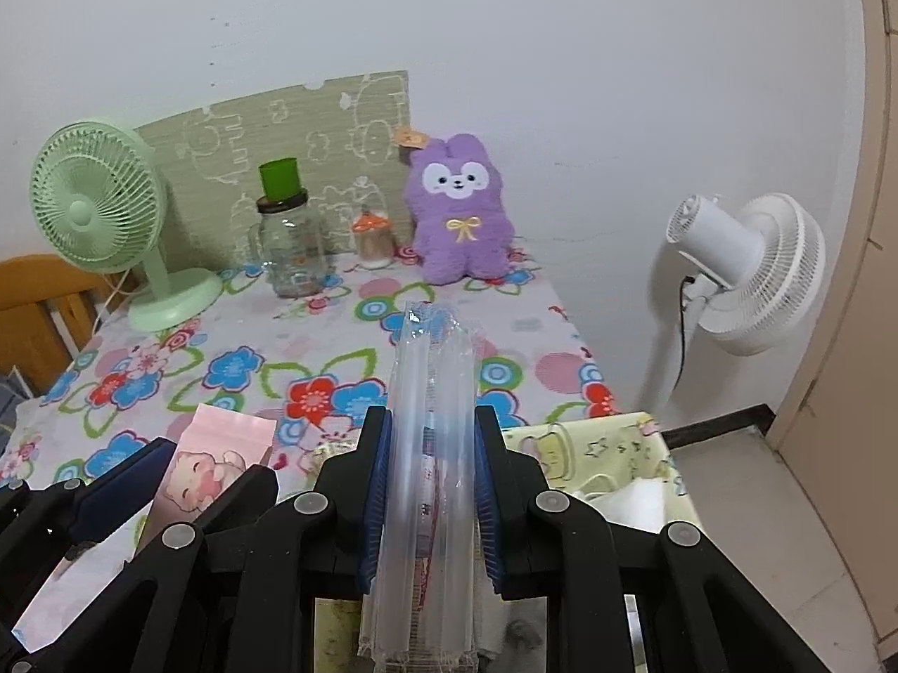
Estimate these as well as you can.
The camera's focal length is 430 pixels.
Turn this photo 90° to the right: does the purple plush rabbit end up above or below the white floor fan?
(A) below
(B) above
B
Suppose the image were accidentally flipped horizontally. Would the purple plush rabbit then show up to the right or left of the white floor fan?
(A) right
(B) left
A
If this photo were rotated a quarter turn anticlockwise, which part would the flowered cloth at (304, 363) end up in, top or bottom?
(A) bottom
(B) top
A
